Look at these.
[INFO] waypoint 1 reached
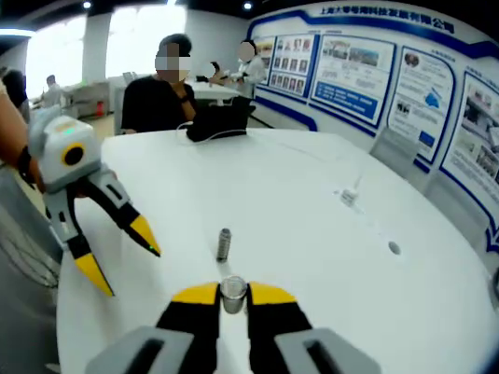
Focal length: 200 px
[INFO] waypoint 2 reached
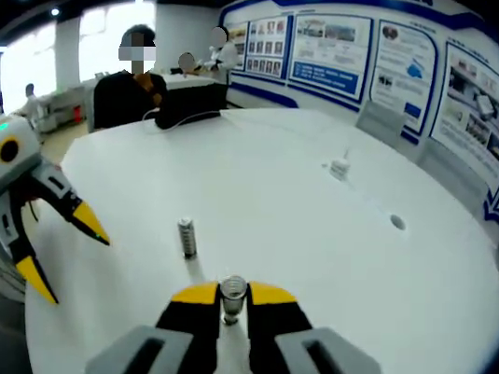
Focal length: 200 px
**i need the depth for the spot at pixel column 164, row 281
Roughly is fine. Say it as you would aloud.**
Seventeen centimetres

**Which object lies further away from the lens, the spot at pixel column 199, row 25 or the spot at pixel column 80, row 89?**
The spot at pixel column 199, row 25

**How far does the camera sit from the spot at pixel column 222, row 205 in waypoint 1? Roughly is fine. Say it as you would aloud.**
Thirty-six centimetres

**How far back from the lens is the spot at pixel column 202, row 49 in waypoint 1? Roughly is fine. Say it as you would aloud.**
Three hundred fifty-nine centimetres

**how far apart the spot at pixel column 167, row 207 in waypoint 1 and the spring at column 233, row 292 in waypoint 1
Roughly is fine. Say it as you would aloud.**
Twenty-six centimetres

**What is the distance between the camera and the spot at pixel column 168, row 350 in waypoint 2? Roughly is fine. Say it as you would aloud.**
Four centimetres

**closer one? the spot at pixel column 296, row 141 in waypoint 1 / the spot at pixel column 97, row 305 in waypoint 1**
The spot at pixel column 97, row 305 in waypoint 1

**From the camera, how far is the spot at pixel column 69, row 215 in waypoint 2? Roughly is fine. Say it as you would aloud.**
Twelve centimetres

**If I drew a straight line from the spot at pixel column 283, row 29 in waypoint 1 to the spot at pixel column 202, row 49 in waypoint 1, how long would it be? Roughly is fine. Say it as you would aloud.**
One hundred ninety-three centimetres

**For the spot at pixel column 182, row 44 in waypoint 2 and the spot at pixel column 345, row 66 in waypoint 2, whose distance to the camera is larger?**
The spot at pixel column 182, row 44 in waypoint 2

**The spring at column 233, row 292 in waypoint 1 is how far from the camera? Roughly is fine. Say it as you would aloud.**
Eleven centimetres

